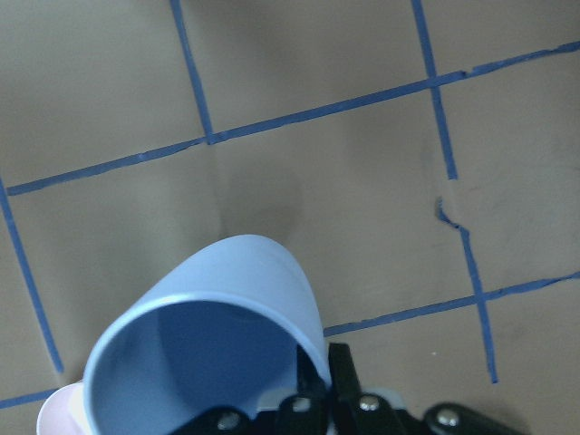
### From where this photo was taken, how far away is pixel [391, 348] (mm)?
467 mm, roughly.

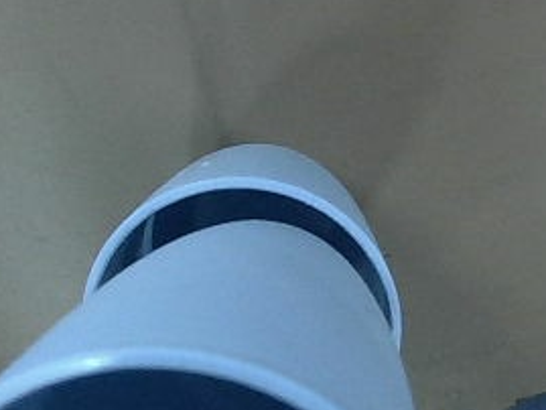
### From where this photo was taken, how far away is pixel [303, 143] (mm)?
325 mm, roughly.

